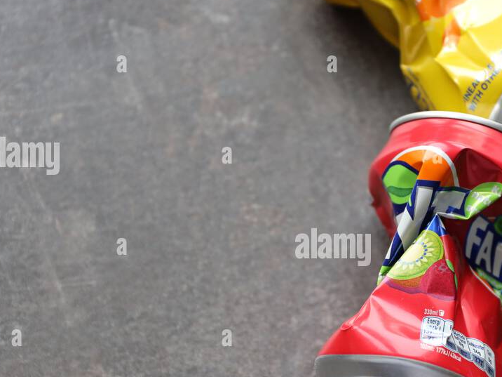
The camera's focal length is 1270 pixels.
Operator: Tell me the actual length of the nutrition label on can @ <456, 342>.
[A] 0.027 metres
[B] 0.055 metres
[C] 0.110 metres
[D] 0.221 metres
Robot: [A]
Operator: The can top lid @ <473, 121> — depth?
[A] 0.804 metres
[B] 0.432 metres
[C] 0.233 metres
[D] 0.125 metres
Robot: [B]
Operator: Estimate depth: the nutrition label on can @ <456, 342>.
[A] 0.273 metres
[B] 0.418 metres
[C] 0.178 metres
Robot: [B]
